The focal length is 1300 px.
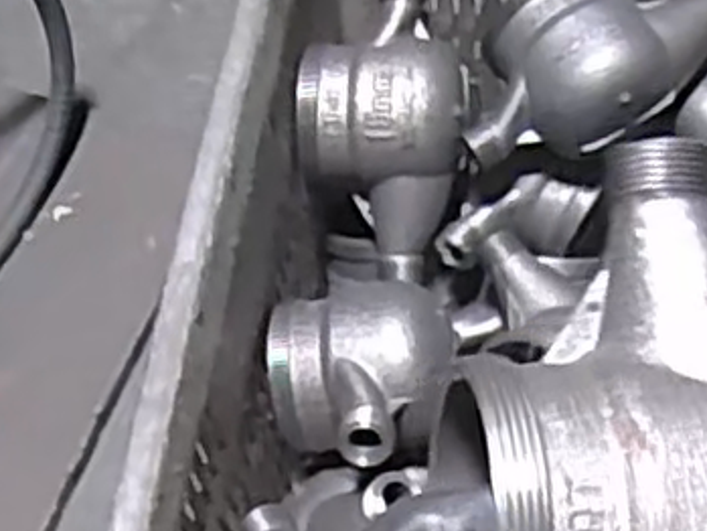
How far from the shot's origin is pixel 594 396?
0.270m

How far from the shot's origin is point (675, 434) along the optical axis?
0.859 feet

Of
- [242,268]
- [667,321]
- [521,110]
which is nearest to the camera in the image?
[667,321]

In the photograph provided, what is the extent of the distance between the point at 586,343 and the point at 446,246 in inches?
15.86

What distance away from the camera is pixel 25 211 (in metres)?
0.848

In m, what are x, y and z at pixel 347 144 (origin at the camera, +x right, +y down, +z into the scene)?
(-0.003, -0.061, 0.660)

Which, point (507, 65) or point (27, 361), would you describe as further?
point (27, 361)

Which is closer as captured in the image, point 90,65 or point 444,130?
point 444,130

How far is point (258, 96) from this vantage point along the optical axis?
59.5 centimetres

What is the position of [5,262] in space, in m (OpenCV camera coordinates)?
(-0.220, -0.002, 0.833)

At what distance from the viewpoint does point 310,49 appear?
67.6 centimetres

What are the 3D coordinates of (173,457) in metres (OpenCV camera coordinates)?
(-0.071, 0.075, 0.514)

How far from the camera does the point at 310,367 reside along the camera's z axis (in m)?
0.617

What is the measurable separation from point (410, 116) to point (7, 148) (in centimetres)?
34.0

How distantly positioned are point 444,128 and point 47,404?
30.3cm

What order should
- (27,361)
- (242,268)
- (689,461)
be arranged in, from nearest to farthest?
(689,461)
(242,268)
(27,361)

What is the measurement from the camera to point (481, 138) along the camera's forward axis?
2.152 ft

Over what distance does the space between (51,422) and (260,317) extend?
0.712 ft

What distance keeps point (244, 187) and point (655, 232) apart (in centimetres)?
31.0

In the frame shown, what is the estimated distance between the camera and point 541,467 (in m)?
0.256

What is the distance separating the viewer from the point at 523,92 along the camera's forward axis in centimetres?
65.1

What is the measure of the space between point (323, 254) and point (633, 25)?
217 mm

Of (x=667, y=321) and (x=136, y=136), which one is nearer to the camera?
(x=667, y=321)
